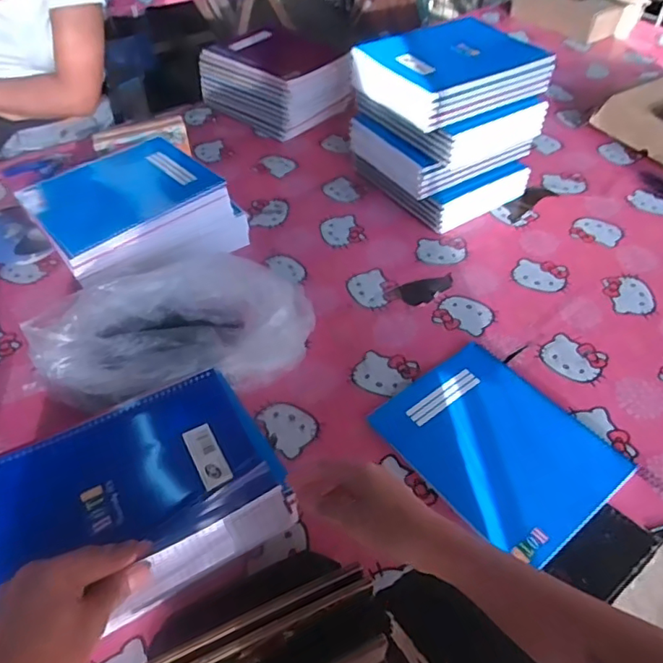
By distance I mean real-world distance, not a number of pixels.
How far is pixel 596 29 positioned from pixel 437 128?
1122mm

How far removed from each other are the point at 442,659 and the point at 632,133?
3.431ft

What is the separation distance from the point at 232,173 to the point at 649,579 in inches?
56.63

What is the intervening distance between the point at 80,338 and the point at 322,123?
2.572 feet

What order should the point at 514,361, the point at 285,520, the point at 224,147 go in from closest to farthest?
the point at 285,520
the point at 514,361
the point at 224,147

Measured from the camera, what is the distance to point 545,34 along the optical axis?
63.50 inches

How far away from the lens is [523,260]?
0.919 meters

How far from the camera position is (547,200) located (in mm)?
1035

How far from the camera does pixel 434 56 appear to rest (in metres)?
0.921

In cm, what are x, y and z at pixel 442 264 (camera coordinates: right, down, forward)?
(18.4, -11.0, 91.7)

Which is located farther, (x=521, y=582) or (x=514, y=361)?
(x=514, y=361)

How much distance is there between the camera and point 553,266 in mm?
908

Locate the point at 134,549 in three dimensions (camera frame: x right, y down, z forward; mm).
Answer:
(-161, 179, 455)

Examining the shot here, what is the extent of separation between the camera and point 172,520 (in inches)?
19.70

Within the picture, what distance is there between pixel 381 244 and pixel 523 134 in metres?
0.298

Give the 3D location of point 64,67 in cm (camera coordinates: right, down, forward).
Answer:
(-49.9, -49.4, 104.1)

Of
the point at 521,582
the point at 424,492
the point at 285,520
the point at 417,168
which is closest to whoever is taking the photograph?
the point at 521,582

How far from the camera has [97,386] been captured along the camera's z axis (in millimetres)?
657

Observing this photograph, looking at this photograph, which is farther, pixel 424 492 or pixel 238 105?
pixel 238 105

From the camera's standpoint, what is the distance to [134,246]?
2.621 ft

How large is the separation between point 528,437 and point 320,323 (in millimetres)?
330

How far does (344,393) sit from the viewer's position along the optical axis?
733mm

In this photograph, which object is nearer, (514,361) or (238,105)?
(514,361)
